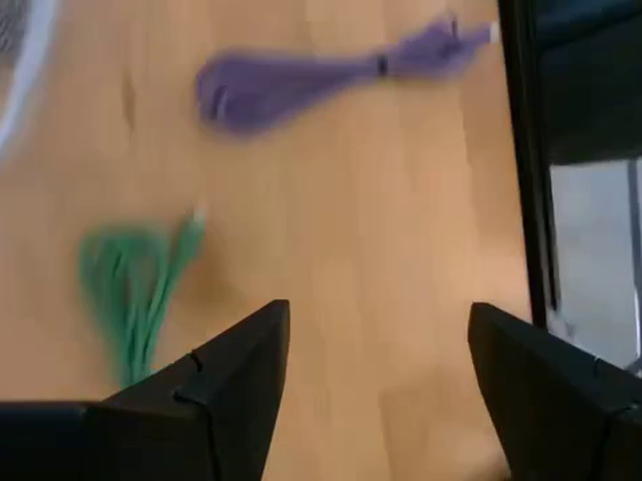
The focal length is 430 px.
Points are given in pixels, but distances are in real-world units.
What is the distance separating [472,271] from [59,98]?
24.4 cm

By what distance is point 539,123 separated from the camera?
11.77 inches

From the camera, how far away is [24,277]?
175 mm

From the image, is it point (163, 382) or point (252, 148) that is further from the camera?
point (252, 148)

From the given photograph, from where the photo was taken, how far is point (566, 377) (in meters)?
0.07

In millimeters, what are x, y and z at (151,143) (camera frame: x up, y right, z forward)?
(42, -74, 192)

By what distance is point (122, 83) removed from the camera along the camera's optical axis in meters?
0.18

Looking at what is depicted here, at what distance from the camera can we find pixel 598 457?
0.06m

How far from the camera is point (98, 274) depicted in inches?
7.29

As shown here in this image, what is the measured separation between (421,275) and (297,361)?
92 millimetres

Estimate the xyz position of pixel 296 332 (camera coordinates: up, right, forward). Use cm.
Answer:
(-4.8, -1.3, 22.9)

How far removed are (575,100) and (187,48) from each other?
0.27m

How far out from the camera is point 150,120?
191 mm

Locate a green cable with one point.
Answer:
(135, 289)

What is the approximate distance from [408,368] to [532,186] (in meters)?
0.15

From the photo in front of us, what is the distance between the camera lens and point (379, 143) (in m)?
0.24

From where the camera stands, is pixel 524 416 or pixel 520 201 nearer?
pixel 524 416

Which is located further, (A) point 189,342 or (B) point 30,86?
(A) point 189,342
